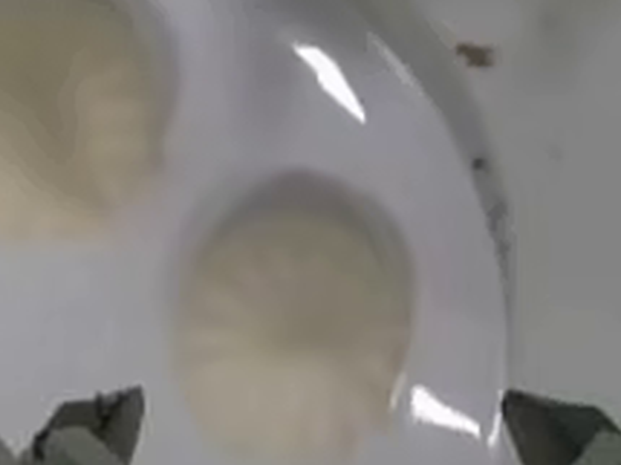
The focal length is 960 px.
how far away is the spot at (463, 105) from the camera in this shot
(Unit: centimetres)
Around 33.9 centimetres.
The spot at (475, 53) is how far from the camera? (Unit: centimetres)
Estimated at 33.9 centimetres.
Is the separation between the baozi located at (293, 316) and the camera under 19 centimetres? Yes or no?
No
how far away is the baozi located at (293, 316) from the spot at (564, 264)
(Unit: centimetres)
Estimated: 10.2 centimetres.
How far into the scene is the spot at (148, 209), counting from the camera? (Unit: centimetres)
I'd estimate 31.3 centimetres.
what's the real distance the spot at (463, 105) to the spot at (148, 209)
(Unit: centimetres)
It comes to 11.6 centimetres.
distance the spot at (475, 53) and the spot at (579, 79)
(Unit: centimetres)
4.1 centimetres
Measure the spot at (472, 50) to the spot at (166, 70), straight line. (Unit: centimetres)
About 10.9 centimetres.
